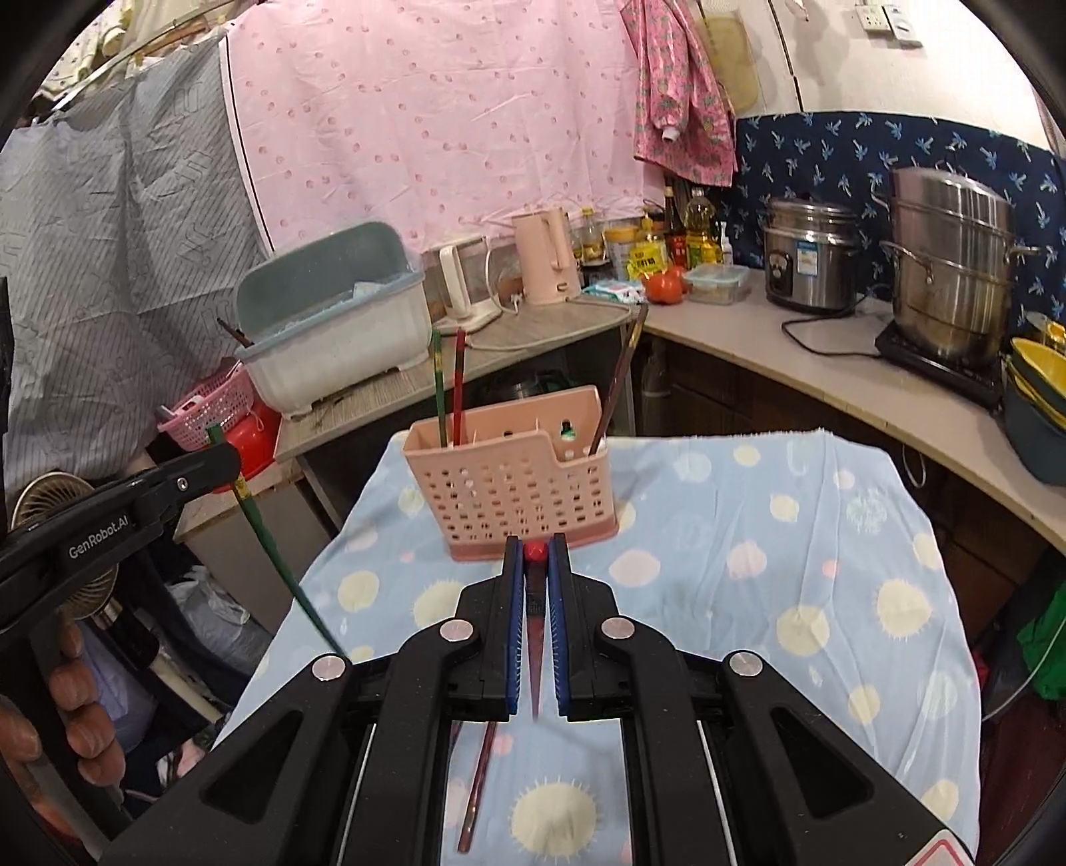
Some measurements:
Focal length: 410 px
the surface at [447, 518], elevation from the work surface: 50 millimetres
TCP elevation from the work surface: 220 millimetres
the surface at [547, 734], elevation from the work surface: 0 millimetres
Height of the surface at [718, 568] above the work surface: 0 millimetres
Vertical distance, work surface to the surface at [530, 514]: 47 millimetres
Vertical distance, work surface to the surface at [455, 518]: 52 millimetres
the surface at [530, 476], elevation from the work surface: 91 millimetres
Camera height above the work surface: 323 millimetres
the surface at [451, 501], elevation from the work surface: 74 millimetres
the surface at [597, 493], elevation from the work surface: 51 millimetres
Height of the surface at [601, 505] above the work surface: 33 millimetres
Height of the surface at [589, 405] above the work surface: 118 millimetres
